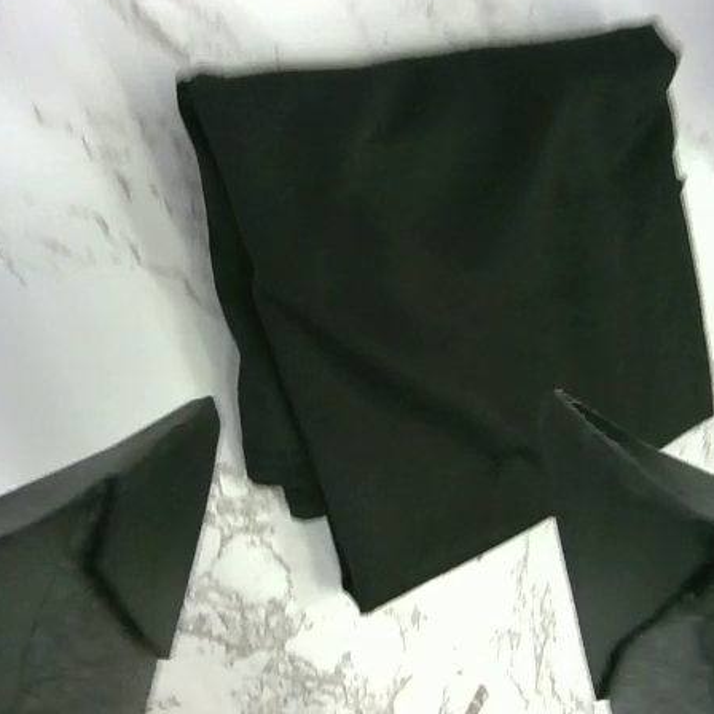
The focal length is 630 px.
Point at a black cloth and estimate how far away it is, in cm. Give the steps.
Location: (450, 239)
Endpoints: (424, 56), (478, 554)
Size in the image = √((478 − 424)² + (554 − 56)²) = 501 px
True size ≈ 21.0 cm
Depth = focal length × true size / size in the image = 630 × 21.0 / 501 = 26.4 cm
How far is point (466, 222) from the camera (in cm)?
26.0
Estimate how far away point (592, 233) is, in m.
0.290
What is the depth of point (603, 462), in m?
0.111
